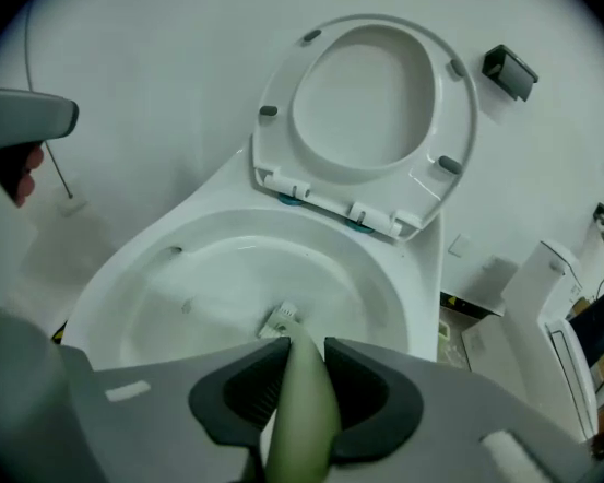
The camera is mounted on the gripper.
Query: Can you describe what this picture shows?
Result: A gripper holds a pale green handle with a white brush-like head down in a white toilet bowl, with the seat raised and white walls behind.
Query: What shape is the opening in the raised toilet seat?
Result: It is a rounded oval.
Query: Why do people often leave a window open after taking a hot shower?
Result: It lets the steam escape so that damp and mould are less likely to build up.
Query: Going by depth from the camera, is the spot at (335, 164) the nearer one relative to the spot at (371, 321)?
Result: no
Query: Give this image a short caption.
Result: Gripper holding a brush over a toilet bowl
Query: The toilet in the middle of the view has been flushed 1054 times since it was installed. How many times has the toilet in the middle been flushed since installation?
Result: It has been flushed 1054 times.
